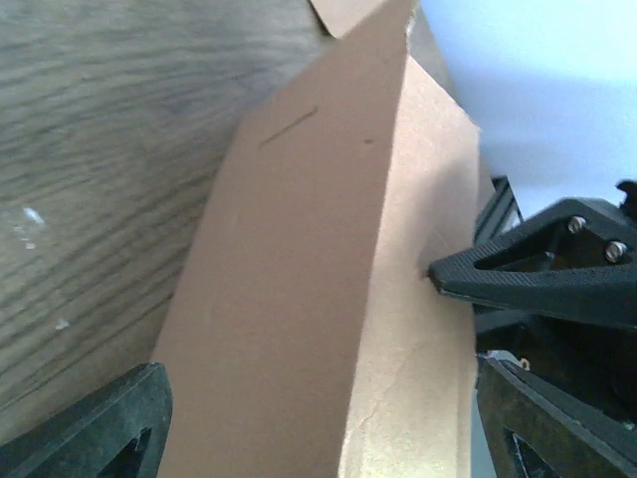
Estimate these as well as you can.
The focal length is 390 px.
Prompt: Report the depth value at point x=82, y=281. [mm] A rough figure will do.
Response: 229 millimetres

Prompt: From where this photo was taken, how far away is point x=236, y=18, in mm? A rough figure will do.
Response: 344 millimetres

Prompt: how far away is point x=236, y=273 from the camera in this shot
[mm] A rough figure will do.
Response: 203 millimetres

